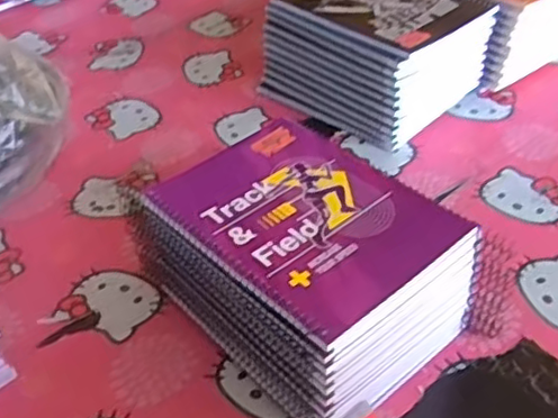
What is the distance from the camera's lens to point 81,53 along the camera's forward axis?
96.0 cm

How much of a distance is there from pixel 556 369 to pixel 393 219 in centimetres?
17.8

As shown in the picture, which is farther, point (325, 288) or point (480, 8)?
point (480, 8)

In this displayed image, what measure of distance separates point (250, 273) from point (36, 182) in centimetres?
36.2

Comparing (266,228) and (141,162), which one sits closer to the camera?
(266,228)

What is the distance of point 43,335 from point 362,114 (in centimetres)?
38.9

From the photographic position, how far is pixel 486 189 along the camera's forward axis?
2.339 feet

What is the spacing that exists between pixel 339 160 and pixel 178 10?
59.0cm

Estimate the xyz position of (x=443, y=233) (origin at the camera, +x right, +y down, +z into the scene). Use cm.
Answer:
(11.2, 1.6, 48.7)

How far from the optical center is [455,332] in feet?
1.85

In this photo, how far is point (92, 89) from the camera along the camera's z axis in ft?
2.91

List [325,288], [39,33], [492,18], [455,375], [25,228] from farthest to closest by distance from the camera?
[39,33] > [492,18] > [25,228] > [455,375] > [325,288]

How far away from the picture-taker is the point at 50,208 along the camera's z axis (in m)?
0.71

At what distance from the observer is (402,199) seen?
1.715 feet

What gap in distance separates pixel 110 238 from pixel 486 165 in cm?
39.1

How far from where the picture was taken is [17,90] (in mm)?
693

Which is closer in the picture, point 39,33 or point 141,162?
point 141,162

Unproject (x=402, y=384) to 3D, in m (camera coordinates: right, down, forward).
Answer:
(0.094, 0.134, 0.552)

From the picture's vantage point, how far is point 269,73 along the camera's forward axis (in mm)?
838

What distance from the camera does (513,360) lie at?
0.56 m

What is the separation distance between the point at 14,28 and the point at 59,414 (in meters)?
0.69

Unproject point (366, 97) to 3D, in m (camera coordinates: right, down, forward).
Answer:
(0.091, -0.117, 0.740)

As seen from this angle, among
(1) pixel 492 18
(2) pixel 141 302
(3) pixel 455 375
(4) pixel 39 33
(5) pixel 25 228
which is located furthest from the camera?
(4) pixel 39 33
